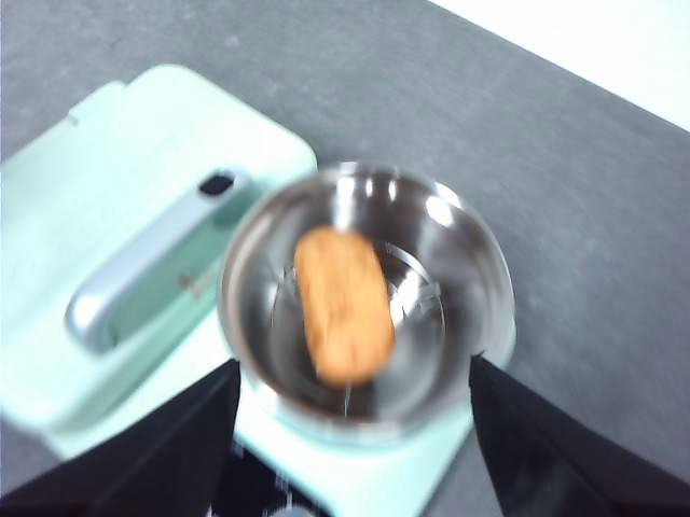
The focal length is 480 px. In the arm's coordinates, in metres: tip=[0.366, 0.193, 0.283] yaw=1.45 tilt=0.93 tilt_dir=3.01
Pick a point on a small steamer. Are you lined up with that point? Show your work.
Small steamer: at (458, 312)
Going straight down, the gripper lands at: (344, 483)
Offset right in the picture ≈ 0.069 m
Offset up in the picture ≈ 0.091 m
Picture right, in the arm's axes = (cos(yaw), sin(yaw)) = (cos(1.45), sin(1.45)) = (0.121, 0.993)
Picture up, in the arm's axes = (-sin(yaw), cos(yaw)) = (-0.993, 0.121)
Move = offset right × picture right + offset up × picture up = 0.069 × (0.121, 0.993) + 0.091 × (-0.993, 0.121) = (-0.082, 0.080) m
Goal = tip + move = (0.366, 0.193) + (-0.082, 0.080) = (0.284, 0.273) m
Distance to move = √((-0.082)² + 0.080²) = 0.115 m
Lined up (within 0.02 m)? 0.115 ≥ 0.02, so no
